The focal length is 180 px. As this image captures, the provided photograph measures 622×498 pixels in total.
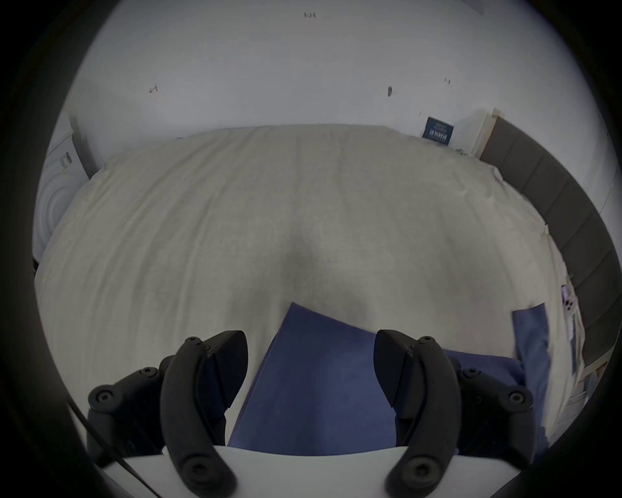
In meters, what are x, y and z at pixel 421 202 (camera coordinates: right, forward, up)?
(0.203, 0.292, 0.087)

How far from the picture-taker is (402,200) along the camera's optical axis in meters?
0.288

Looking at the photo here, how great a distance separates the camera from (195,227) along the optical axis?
0.220 metres

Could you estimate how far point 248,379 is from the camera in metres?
0.124

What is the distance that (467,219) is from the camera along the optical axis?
278mm

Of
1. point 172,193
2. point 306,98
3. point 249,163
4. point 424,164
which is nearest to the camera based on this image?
point 172,193

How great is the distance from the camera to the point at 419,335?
0.506ft

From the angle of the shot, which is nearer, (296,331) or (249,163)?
(296,331)

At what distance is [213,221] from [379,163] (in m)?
0.363

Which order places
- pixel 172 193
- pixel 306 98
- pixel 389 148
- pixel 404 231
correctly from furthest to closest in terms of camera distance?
1. pixel 306 98
2. pixel 389 148
3. pixel 172 193
4. pixel 404 231

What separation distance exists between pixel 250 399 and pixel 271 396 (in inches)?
0.75

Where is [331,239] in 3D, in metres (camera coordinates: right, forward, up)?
(0.024, 0.221, 0.012)

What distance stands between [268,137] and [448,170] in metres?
0.537

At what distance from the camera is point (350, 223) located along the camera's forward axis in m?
0.241

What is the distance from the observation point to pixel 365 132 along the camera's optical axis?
0.537 metres

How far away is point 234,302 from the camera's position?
0.165m

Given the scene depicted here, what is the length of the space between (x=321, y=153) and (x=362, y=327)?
369 mm

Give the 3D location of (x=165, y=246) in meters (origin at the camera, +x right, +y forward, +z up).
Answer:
(-0.197, 0.197, 0.004)

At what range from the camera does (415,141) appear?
558mm

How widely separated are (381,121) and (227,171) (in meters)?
0.677

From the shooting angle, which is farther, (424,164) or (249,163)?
(424,164)

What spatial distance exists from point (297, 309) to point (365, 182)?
0.842 feet
